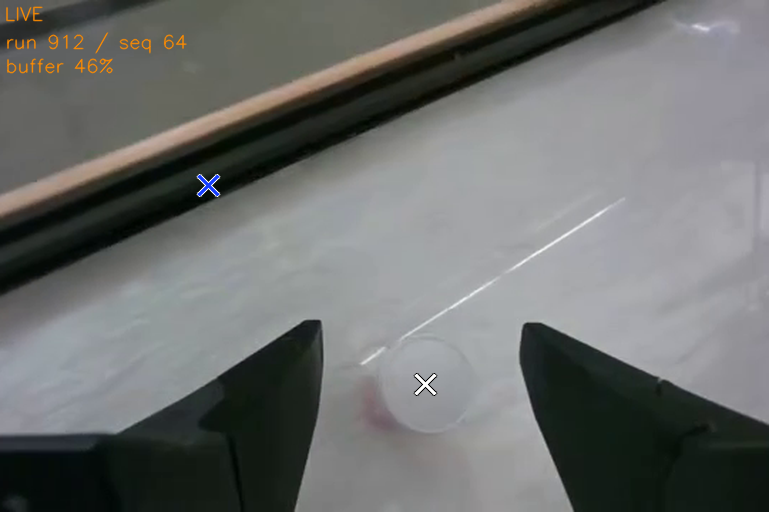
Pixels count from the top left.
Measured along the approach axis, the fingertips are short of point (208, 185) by 0.103 metres.
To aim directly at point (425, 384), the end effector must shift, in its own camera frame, down.
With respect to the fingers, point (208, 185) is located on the left.
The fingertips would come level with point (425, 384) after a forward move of 0.060 metres.
